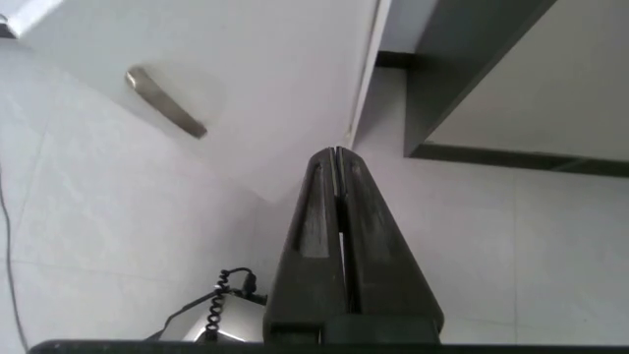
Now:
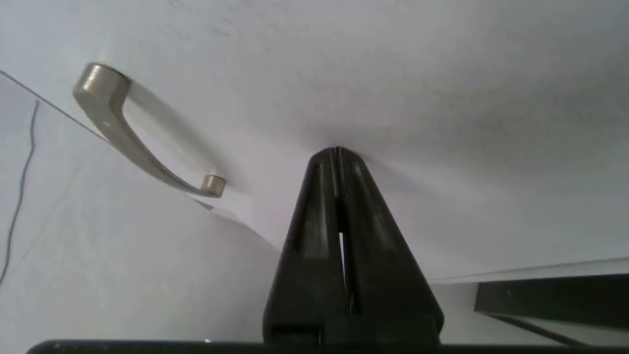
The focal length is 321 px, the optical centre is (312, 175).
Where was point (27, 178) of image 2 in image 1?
out of view
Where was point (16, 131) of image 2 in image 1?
out of view
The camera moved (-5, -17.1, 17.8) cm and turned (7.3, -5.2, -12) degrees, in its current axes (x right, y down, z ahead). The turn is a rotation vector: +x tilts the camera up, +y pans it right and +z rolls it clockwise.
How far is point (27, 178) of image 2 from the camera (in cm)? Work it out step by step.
Match in image 1: out of view, so can't triangulate
Depth by eye ≈ 89.2 cm
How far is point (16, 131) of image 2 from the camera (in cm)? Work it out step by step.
Match in image 1: out of view, so can't triangulate
Depth by eye ≈ 95.4 cm
